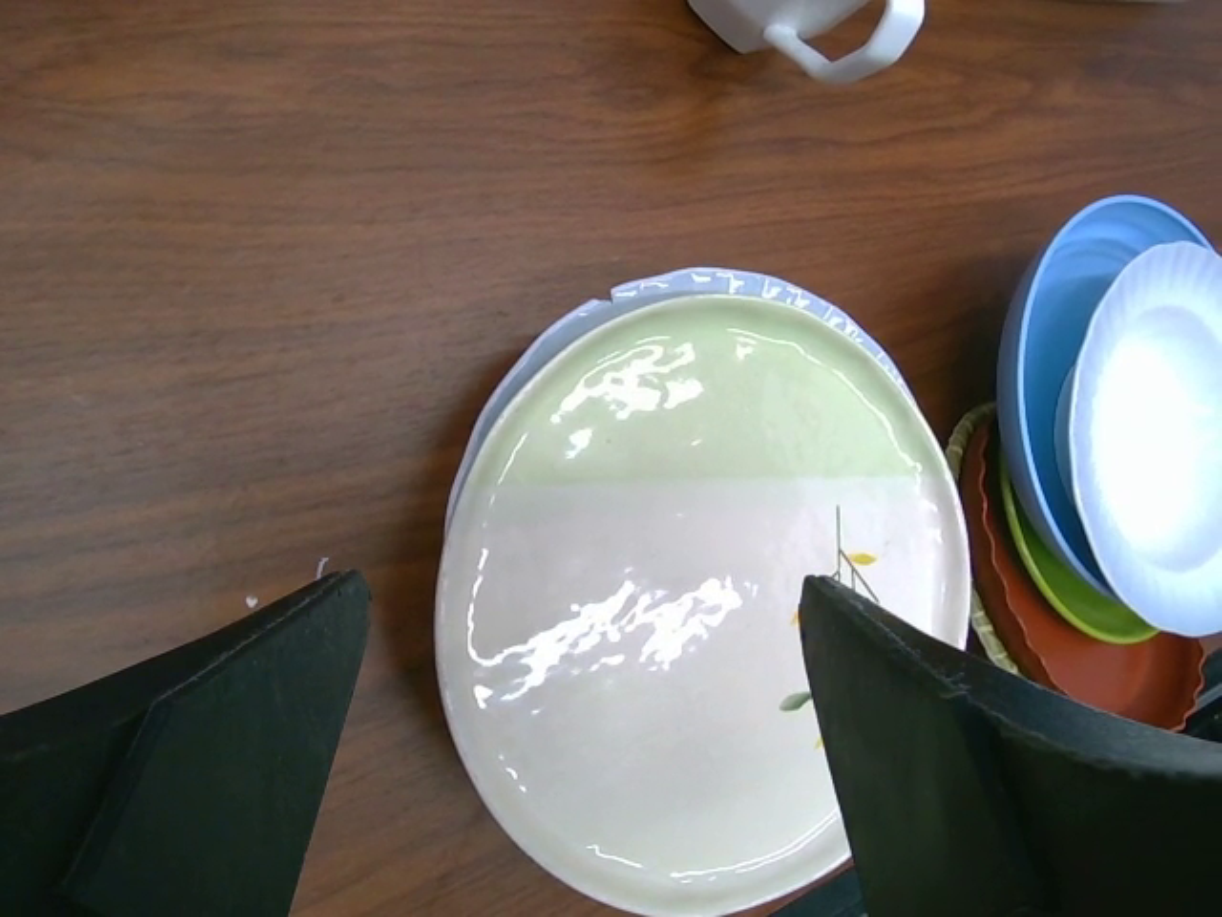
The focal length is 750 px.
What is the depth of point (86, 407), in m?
0.225
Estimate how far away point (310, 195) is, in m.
0.254
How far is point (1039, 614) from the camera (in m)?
0.337
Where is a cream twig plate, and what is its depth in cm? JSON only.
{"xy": [690, 591], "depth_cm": 25.1}
